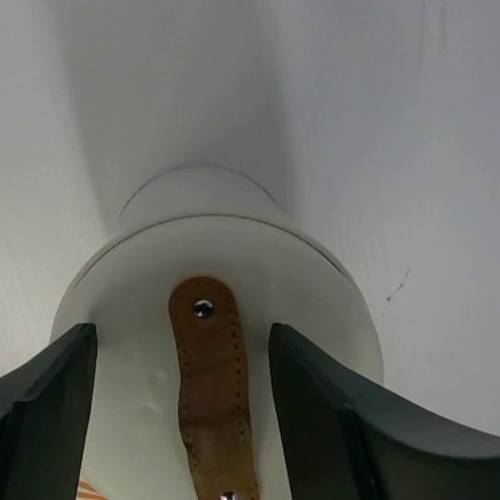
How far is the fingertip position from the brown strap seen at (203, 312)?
1.3 centimetres
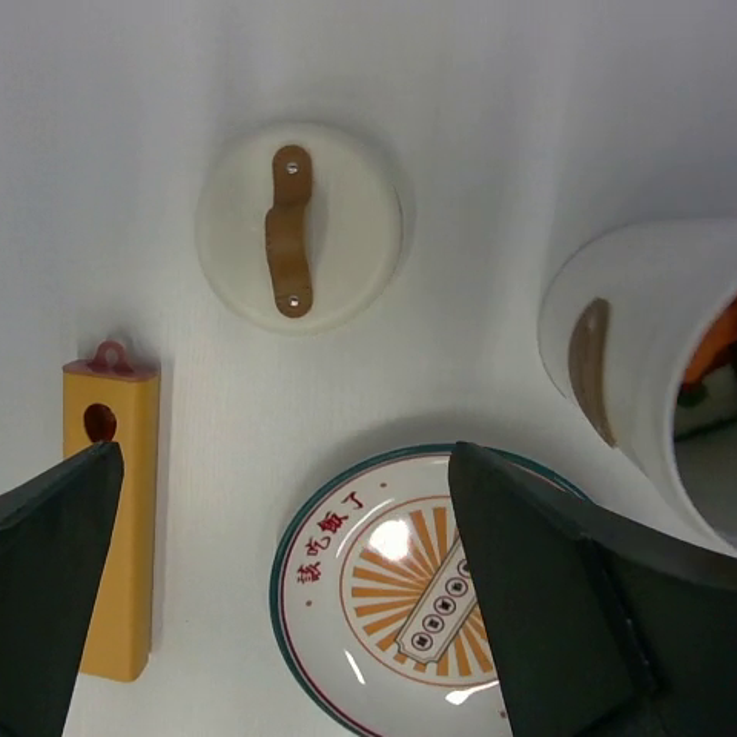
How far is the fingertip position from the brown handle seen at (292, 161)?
18.4 centimetres
